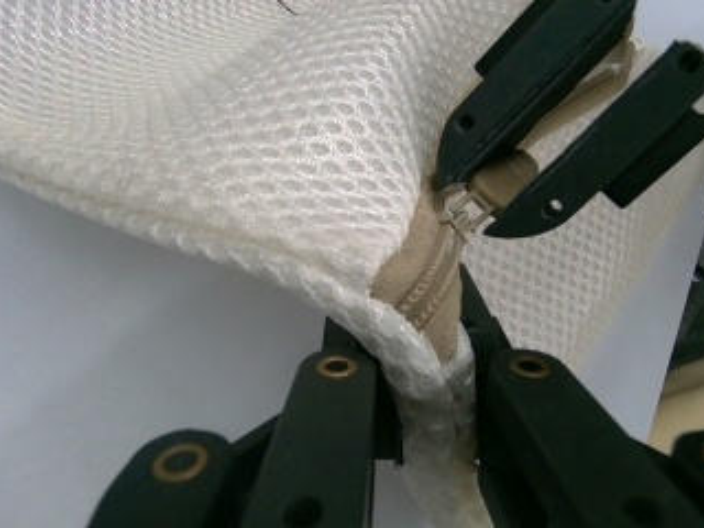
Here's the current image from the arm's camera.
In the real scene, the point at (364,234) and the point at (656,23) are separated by 30.0 cm, point to point.
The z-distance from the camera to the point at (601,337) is 16.6 cm.
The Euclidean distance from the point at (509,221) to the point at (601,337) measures 11.2 cm.
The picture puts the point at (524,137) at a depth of 8.9 cm.
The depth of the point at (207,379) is 11.7 cm.
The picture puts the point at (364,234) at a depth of 7.8 cm.
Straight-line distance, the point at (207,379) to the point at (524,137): 9.0 cm.
